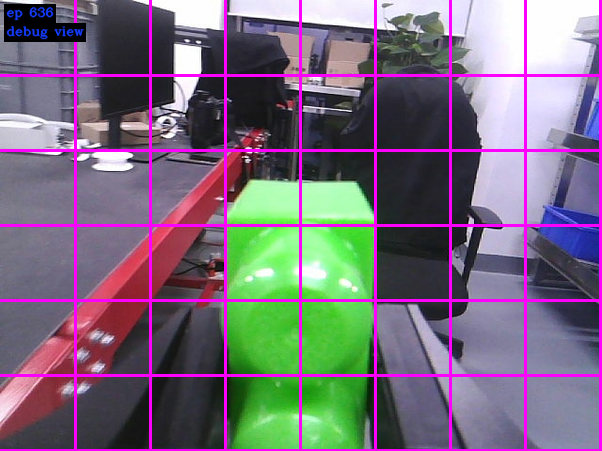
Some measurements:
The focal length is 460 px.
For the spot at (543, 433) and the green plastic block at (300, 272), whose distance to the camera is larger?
spot at (543, 433)
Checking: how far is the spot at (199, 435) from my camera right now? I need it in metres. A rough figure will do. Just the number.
0.08
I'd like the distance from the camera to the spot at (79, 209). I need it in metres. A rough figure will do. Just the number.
1.04
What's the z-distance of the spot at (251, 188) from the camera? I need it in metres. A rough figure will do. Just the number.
0.11
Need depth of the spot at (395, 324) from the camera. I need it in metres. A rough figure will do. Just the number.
0.10
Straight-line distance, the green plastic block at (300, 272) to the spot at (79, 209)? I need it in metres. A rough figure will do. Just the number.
1.07
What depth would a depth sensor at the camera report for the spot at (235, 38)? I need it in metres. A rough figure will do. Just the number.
2.05
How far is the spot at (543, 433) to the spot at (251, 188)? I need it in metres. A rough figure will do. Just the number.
1.88
